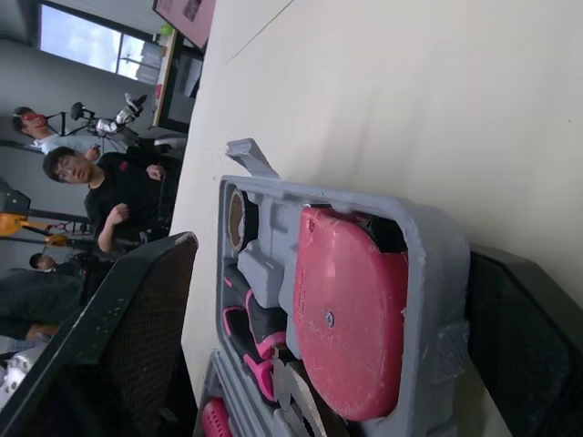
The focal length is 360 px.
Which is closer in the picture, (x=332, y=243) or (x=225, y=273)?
(x=332, y=243)

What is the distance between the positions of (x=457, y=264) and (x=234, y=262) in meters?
0.172

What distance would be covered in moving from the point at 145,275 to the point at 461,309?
0.214 feet

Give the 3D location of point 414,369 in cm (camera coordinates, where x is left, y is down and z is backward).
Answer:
(-2.6, 3.1, -7.4)

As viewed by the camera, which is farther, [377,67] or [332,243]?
[377,67]

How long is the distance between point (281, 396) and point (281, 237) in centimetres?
7.0

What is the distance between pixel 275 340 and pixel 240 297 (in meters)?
0.064

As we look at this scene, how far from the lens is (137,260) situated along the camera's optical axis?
0.072 metres

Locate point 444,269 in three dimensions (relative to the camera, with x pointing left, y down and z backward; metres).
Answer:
(-0.031, 0.009, -0.072)

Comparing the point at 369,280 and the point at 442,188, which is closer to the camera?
the point at 369,280

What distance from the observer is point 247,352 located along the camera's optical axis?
20.1 centimetres

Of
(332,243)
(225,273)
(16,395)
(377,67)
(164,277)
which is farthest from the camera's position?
(225,273)

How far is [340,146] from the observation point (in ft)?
0.642

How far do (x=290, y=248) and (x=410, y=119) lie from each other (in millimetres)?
75

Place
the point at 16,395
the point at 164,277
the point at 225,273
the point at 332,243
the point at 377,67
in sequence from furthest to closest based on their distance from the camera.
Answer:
1. the point at 225,273
2. the point at 377,67
3. the point at 332,243
4. the point at 164,277
5. the point at 16,395

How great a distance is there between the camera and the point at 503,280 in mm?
69

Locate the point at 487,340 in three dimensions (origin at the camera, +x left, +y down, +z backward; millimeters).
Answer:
(-42, 25, -74)

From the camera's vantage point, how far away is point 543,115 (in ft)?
0.320

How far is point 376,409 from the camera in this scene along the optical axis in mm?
88

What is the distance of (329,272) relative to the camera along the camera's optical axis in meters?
0.107

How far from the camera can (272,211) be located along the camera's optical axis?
0.591 ft

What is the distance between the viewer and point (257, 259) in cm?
18.2

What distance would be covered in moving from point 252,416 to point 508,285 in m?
0.160
